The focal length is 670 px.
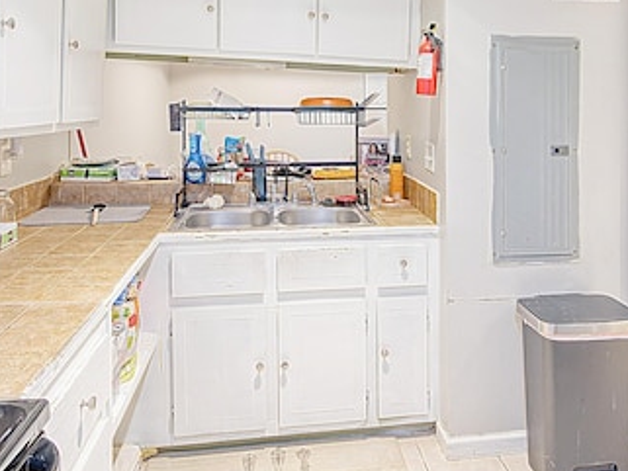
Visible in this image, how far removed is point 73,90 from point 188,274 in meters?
0.83

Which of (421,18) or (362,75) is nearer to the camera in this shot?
(421,18)

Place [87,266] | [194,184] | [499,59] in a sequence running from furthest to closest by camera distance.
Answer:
[194,184] > [499,59] > [87,266]

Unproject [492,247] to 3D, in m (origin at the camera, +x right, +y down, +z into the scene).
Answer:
(0.75, 0.05, 2.76)

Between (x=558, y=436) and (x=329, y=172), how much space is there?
1731mm

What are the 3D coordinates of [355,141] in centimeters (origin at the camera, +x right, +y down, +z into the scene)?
(24, -53, 371)

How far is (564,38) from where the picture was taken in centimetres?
268

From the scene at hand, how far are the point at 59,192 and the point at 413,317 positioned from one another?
5.88 ft

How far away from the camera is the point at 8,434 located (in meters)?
1.11

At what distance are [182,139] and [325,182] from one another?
2.50 feet

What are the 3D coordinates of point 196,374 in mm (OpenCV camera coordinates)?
(-462, 551, 2774)

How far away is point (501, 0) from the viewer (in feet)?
8.68

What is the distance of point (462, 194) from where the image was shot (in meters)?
2.72

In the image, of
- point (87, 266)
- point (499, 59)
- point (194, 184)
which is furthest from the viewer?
point (194, 184)

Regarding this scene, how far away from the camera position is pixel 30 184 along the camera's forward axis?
3.04m

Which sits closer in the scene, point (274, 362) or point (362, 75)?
point (274, 362)

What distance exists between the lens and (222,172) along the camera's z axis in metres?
3.37

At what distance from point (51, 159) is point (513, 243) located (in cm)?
220

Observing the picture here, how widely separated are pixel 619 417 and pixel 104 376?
71.8 inches

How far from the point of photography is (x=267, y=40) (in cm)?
300

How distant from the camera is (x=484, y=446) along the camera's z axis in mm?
2801

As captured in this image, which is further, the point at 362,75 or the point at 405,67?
the point at 362,75

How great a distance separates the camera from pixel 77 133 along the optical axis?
360cm
